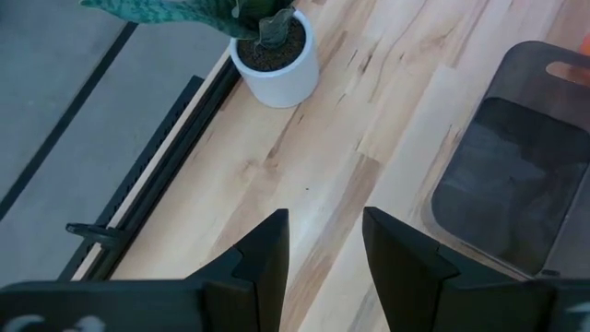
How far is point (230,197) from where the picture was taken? Around 366 millimetres.
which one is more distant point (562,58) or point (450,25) Point (450,25).
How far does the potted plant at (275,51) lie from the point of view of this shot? Around 331 millimetres.
